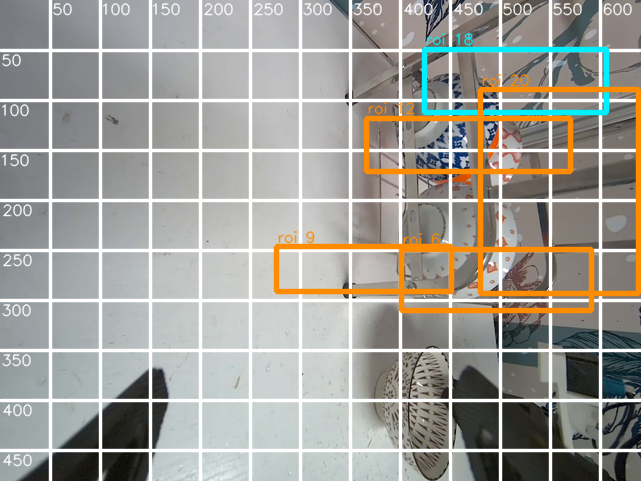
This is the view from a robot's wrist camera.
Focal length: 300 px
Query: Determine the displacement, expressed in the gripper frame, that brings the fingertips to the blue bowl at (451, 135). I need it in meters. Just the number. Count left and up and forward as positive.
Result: [-0.148, 0.015, 0.240]
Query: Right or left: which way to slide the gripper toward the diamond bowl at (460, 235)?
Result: right
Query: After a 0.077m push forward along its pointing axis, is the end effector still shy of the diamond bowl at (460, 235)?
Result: yes
